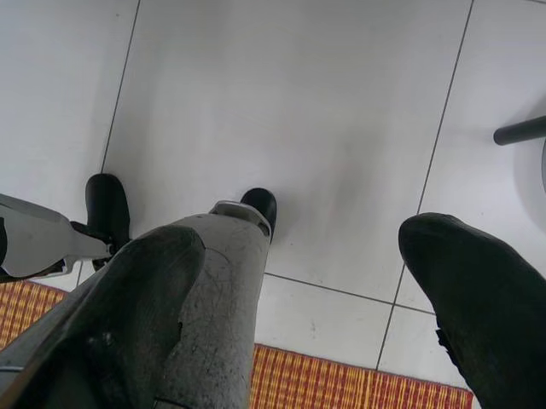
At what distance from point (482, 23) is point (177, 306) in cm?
67.9

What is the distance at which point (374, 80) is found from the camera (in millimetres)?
569

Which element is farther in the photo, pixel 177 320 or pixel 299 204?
pixel 299 204

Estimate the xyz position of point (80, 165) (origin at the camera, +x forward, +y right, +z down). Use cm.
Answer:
(59.5, -33.3, -6.1)

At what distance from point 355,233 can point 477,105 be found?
29.1cm

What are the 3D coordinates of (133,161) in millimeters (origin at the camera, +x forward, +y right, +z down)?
(592, -239, -68)

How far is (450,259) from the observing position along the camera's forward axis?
0.080 meters

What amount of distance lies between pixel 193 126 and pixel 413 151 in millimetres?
373

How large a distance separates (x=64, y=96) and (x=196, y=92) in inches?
9.12

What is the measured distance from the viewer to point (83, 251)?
18.65 inches

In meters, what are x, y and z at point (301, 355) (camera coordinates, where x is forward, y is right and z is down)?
(0.612, 0.053, 0.278)

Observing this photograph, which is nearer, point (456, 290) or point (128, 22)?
point (456, 290)

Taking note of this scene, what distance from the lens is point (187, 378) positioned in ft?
0.292

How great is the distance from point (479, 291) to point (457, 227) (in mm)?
19

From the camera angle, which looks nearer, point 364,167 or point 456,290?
point 456,290

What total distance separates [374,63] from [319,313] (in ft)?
1.431

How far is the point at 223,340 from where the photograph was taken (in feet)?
0.357

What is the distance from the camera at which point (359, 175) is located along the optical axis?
57.8 centimetres

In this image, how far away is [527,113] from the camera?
56.3cm

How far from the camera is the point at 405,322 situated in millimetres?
588

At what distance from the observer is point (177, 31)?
1.903 feet
